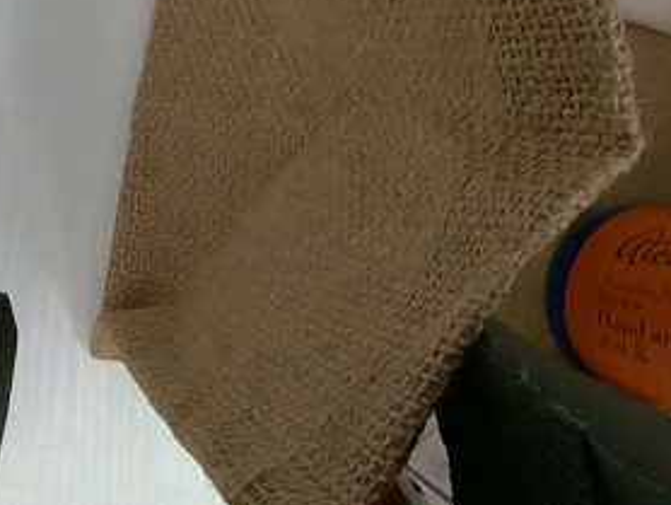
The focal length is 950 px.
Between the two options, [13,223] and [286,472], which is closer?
[286,472]

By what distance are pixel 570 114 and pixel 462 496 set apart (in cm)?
5.4

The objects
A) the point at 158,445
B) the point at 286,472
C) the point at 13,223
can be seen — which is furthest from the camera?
the point at 158,445

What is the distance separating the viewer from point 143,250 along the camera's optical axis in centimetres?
24.0

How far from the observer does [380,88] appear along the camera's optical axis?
15.5 centimetres

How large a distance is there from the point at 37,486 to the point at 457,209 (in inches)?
6.42

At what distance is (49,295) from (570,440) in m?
0.18

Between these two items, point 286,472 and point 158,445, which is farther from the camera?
point 158,445

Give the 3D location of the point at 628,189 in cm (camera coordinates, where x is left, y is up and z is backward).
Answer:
(-8.9, 2.0, -30.3)

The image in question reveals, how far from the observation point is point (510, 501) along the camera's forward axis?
4.44 inches

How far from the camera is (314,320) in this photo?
152 mm

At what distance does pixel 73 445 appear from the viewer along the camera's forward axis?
250mm

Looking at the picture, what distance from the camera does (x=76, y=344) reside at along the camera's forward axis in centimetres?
24.7

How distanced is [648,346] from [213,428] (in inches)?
5.95

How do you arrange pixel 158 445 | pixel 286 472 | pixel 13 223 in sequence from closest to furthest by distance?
pixel 286 472, pixel 13 223, pixel 158 445

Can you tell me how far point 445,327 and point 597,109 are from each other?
0.03 metres

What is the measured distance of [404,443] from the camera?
0.12 metres

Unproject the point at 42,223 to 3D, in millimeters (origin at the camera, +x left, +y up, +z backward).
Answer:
(76, 7, -239)

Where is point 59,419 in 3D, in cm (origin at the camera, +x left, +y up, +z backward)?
(7.4, -4.5, -24.8)

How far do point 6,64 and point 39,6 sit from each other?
0.68 inches

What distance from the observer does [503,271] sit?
12.5 cm

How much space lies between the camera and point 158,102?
238 mm
